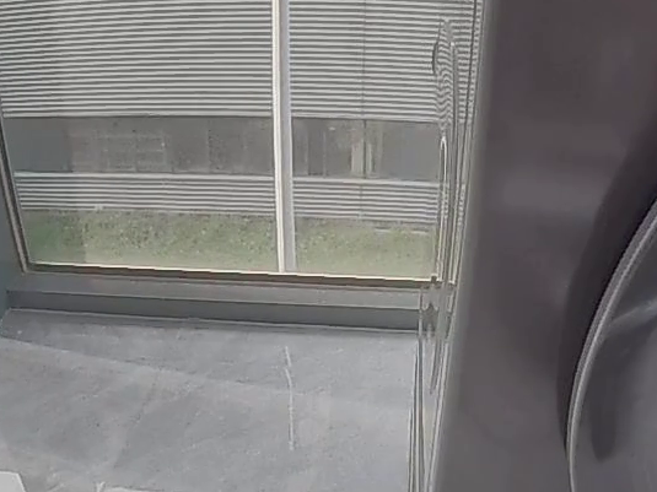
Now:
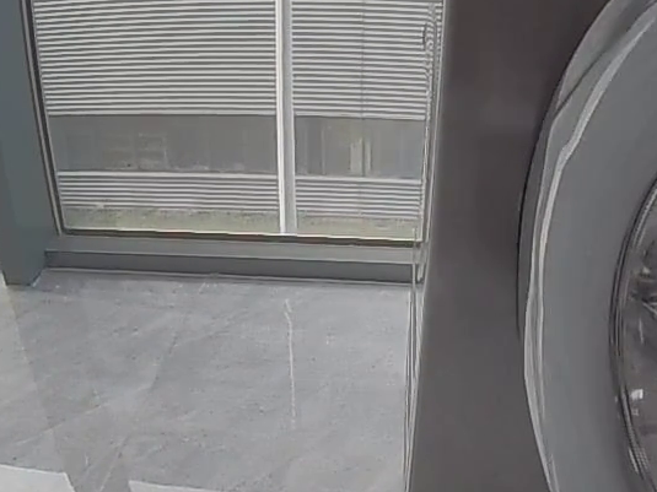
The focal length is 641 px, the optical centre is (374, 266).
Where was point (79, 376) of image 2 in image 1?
[38, 444]
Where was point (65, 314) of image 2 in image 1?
[30, 363]
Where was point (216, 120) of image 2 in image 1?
[195, 145]
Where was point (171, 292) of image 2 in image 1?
[146, 339]
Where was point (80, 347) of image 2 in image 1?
[41, 408]
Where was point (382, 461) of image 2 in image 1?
out of view
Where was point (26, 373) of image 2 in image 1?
out of view
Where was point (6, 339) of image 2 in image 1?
out of view
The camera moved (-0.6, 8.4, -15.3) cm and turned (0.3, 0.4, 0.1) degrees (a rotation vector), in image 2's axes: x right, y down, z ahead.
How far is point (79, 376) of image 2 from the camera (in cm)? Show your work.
Match in image 1: (38, 444)
Lens distortion: too large to triangulate
Depth by eye ≈ 100.4 cm
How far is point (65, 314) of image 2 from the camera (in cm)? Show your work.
Match in image 1: (30, 363)
Lens distortion: too large to triangulate
Depth by eye ≈ 116.5 cm
